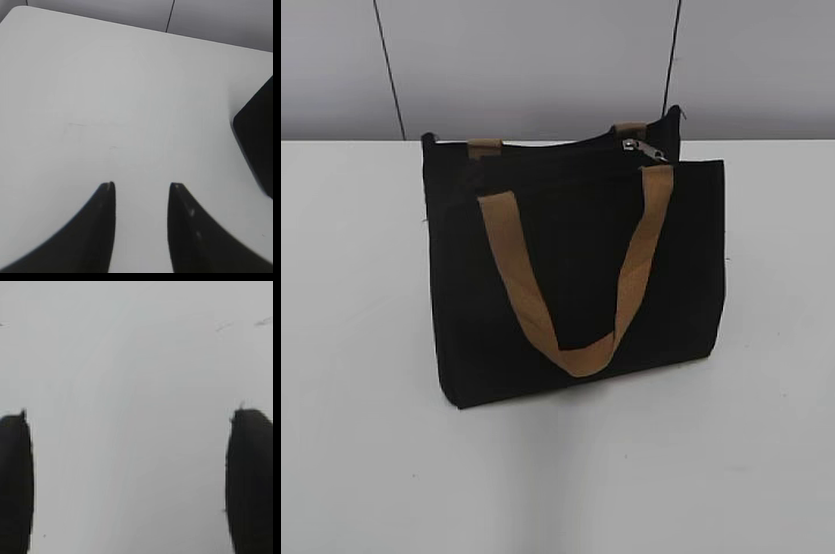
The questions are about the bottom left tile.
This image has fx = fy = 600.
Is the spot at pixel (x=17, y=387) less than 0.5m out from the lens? Yes.
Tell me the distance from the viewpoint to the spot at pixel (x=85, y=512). In camera coordinates, the spot at pixel (x=85, y=512) has a depth of 0.335m.
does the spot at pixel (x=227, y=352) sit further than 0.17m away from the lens Yes.
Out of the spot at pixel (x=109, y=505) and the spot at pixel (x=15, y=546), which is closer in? Between the spot at pixel (x=109, y=505) and the spot at pixel (x=15, y=546), the one that comes first in depth is the spot at pixel (x=15, y=546).
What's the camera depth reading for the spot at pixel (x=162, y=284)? Along the camera's viewing axis, the spot at pixel (x=162, y=284) is 0.402m out.
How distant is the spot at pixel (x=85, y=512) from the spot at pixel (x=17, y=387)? The estimated distance from the spot at pixel (x=85, y=512) to the spot at pixel (x=17, y=387) is 0.088m.
